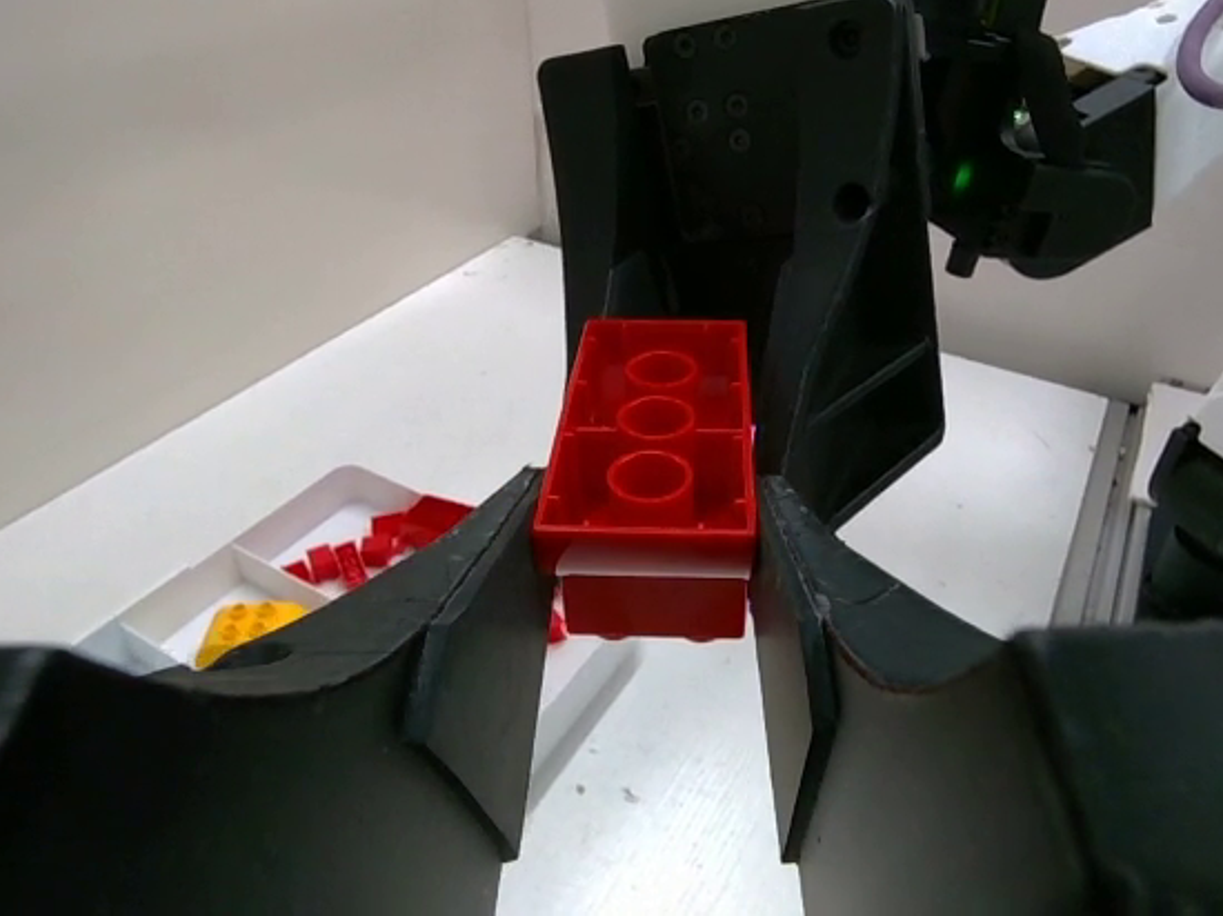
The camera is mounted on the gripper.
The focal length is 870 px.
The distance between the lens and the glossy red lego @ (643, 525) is 124 millimeters.
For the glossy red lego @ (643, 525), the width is 30 millimeters.
